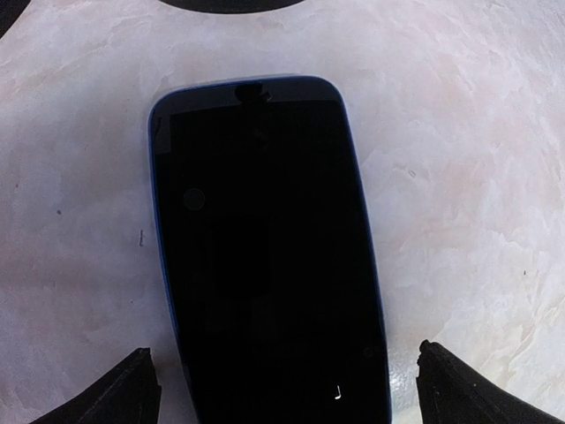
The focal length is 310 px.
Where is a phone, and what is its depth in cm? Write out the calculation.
Location: (269, 268)
Opposite edges: (165, 273), (371, 244)
Apparent size = √((371 − 165)² + (273 − 244)²) = 208 px
True size ≈ 7.1 cm
Depth = focal length × true size / apparent size = 310 × 7.1 / 208 = 10.6 cm
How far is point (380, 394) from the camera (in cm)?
10.0
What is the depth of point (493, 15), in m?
0.15
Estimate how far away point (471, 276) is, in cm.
12.0
